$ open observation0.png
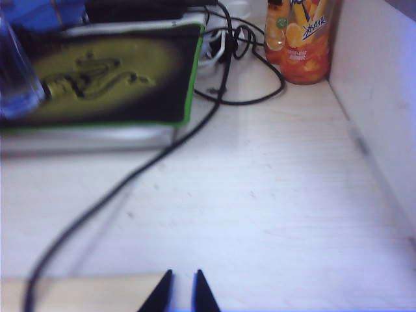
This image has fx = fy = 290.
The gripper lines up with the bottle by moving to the right.
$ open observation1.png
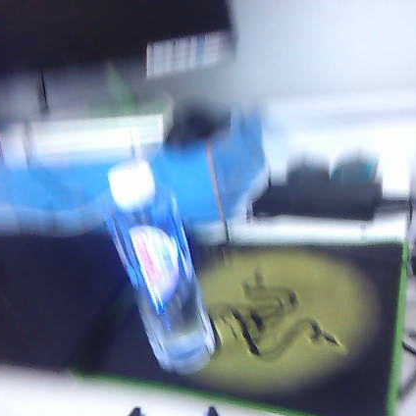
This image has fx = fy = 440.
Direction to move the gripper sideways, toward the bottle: left.
